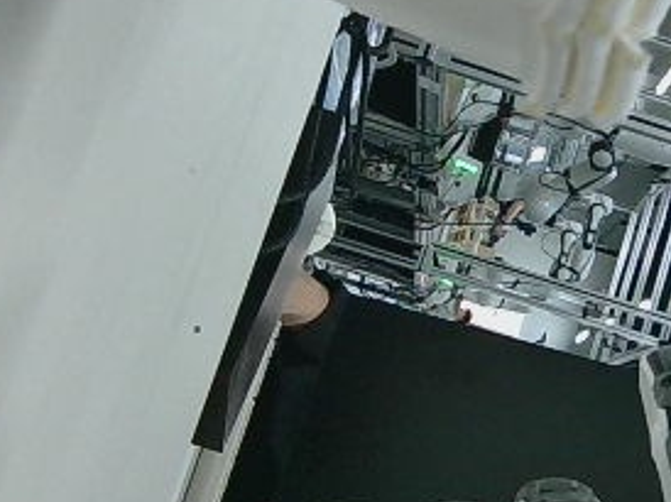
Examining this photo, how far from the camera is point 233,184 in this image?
0.483m

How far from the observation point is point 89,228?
329mm

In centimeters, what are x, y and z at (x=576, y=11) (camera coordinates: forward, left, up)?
(17.0, -3.7, 3.7)

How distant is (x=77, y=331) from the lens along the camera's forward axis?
13.84 inches

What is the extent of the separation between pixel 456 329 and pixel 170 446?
0.313 metres

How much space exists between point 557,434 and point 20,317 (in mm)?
538

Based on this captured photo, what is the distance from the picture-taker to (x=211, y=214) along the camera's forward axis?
46.2 cm

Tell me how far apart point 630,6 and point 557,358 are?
641 millimetres

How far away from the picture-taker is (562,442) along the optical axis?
2.531 feet

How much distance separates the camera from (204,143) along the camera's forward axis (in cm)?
41.7

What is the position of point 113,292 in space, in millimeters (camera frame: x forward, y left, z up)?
(373, 70, -13)

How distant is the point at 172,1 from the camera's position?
0.330m

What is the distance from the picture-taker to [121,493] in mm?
479

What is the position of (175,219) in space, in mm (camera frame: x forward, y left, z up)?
(411, 56, 11)

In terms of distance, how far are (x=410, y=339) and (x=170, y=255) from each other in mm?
413

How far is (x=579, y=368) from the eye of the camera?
30.96 inches

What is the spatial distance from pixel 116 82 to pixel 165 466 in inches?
11.23
